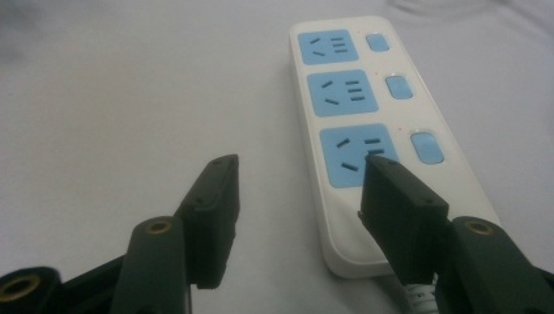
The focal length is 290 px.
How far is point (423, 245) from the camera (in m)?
0.069
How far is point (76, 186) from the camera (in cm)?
16.7
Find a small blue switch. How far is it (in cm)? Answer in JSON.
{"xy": [375, 39], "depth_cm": 18.4}
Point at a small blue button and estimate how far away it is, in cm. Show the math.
Pixel: (423, 140)
Endpoints: (421, 132), (434, 164)
Apparent size = √((434 − 421)² + (164 − 132)²) = 35 px
Physical size ≈ 1.7 cm
Distance from the camera = focal length × physical size / apparent size = 290 × 1.7 / 35 = 14.1 cm
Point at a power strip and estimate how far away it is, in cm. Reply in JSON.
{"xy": [370, 114], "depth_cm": 14.9}
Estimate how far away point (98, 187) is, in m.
0.166
